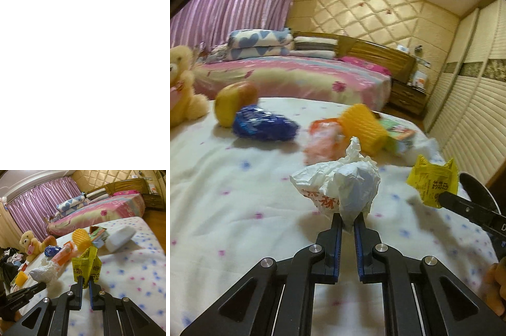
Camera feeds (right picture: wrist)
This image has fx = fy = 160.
Operator: Need the farther of the crumpled white wrapper at (342, 186) and the dotted white quilt at (215, 197) from the camera.
Robot: the dotted white quilt
Operator: How far does the camera sit from the spot at (394, 80)? In centimetres, please.
Robot: 197.0 centimeters
Operator: What's the camera's distance to the spot at (454, 120)? In centimetres, please.
Robot: 110.3 centimeters
Operator: Estimate depth: the spot at (245, 107). In centimetres, please.
Robot: 19.6 centimeters
